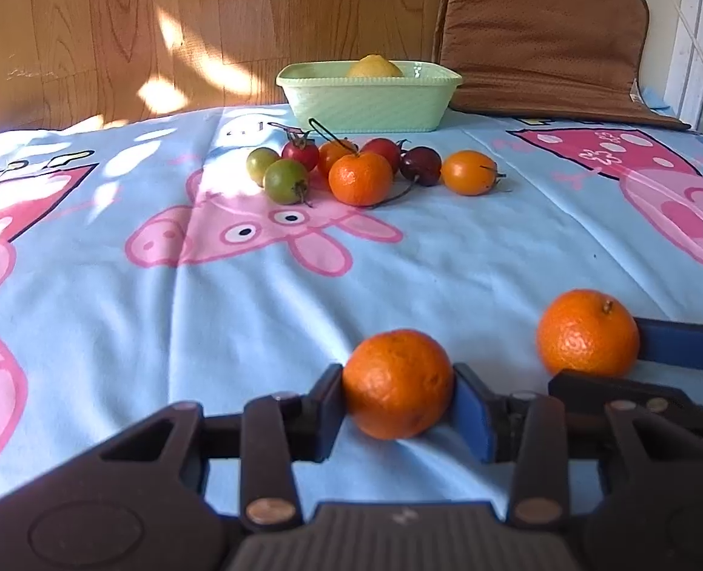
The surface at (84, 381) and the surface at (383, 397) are one hundred twenty-seven millimetres apart.
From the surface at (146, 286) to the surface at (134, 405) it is seventy-two millimetres.
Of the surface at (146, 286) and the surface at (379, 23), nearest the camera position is the surface at (146, 286).
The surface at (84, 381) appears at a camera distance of one hundred sixty-three millimetres.
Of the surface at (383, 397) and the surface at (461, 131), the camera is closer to the surface at (383, 397).
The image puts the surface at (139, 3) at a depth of four hundred thirty-eight millimetres.
